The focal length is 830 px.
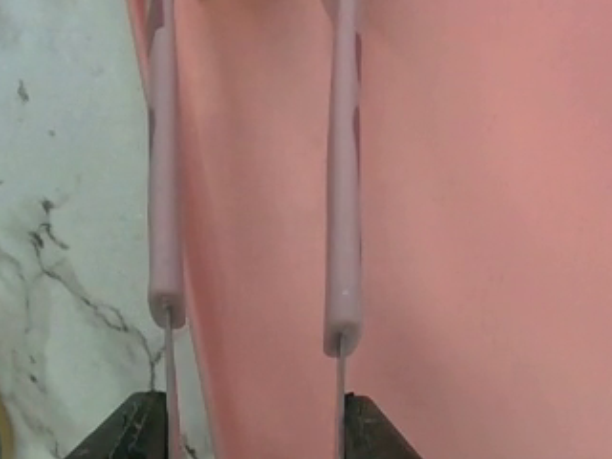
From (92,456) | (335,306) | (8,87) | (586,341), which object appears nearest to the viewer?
(92,456)

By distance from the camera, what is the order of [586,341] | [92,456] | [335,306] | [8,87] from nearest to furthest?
[92,456]
[335,306]
[586,341]
[8,87]

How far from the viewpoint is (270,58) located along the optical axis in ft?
0.762

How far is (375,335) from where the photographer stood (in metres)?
0.224

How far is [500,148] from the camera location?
22.5cm

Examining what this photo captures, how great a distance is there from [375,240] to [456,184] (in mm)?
26

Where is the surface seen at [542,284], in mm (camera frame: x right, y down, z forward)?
(62, 15, 221)

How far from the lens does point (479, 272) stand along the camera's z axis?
223 mm

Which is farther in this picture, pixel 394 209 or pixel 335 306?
pixel 394 209

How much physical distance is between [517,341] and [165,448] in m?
0.120

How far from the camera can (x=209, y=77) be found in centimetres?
23.3

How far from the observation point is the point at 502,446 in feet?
0.718

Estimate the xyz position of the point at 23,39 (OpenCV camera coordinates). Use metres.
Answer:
(-0.081, -0.054, 0.241)

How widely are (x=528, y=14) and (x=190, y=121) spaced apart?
0.095 m

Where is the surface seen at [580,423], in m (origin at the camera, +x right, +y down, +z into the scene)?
(0.073, 0.052, 0.218)

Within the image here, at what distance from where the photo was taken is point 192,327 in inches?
8.85

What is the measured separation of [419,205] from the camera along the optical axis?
0.225 m

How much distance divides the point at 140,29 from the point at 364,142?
0.070m

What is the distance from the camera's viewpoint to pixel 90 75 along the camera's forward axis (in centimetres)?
23.8

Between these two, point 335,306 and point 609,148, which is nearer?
point 335,306

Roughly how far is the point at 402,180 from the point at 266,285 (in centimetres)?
4.6

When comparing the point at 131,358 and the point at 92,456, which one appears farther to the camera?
the point at 131,358

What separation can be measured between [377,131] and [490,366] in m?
0.070
